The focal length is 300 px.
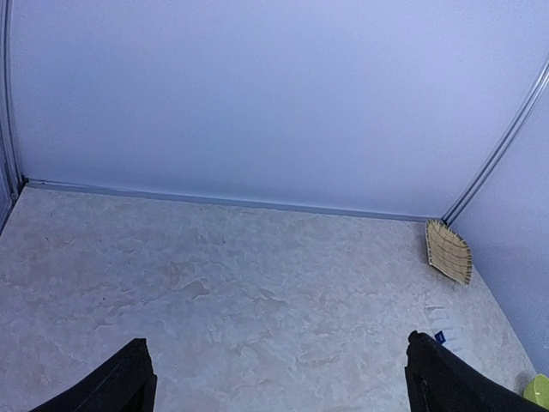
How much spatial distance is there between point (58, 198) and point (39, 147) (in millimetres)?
103

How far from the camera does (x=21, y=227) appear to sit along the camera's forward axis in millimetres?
371

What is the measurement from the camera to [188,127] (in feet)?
1.623

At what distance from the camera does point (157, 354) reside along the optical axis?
331mm

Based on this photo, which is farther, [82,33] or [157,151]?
[157,151]

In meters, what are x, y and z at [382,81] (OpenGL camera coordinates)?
(0.204, 0.240, -0.523)

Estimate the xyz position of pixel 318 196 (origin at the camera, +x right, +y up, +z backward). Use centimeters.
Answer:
(9.9, 2.4, -69.3)

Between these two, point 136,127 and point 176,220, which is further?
point 176,220

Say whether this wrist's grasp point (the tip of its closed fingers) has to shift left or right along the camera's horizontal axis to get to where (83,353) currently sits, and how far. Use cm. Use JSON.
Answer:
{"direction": "left", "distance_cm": 23.7}

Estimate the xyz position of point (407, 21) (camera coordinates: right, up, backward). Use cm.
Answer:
(23.7, 33.4, -44.1)

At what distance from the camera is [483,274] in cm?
78.4

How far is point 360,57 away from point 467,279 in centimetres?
56.9

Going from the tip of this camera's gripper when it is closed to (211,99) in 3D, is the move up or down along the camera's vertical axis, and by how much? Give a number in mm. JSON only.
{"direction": "up", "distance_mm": 227}

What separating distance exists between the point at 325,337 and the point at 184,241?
274 millimetres

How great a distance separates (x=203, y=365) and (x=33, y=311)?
242 mm

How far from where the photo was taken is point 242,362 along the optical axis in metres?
0.364

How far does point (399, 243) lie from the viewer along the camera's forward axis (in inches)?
27.36

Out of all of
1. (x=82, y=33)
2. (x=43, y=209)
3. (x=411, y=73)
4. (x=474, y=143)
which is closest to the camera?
(x=82, y=33)

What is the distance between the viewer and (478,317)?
583mm

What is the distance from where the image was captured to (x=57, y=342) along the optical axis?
0.927 ft

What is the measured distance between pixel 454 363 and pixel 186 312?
0.382m

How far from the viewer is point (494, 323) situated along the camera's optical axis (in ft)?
1.926

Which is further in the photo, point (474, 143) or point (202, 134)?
point (474, 143)

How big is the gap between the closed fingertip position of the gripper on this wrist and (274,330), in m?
0.349

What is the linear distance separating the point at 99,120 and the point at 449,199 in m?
0.963

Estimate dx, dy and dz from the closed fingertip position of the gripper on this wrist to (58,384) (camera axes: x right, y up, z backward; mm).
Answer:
(-255, -158, -152)

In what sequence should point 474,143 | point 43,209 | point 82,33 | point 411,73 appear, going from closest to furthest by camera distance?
point 82,33
point 43,209
point 411,73
point 474,143
